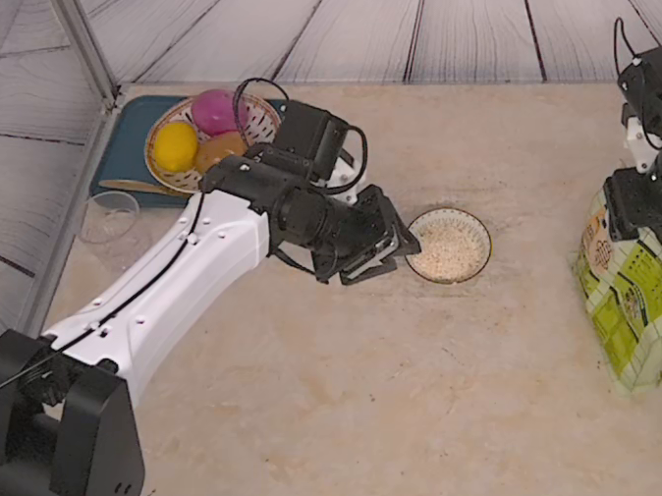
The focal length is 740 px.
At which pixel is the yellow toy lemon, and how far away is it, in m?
(176, 142), 1.094 m
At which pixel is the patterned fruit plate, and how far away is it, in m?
(261, 110), 1.162 m
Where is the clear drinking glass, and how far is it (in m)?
(105, 216), 1.030 m
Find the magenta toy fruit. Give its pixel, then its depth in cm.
(214, 111), 111.7 cm
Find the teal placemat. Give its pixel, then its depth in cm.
(121, 156), 113.7 cm
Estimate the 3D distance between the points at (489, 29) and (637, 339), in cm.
54.8
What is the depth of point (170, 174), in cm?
107.8
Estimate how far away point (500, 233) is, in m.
1.052
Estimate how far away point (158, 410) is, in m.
0.895
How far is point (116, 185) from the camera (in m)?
1.117
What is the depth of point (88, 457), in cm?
43.1
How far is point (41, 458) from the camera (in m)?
0.460
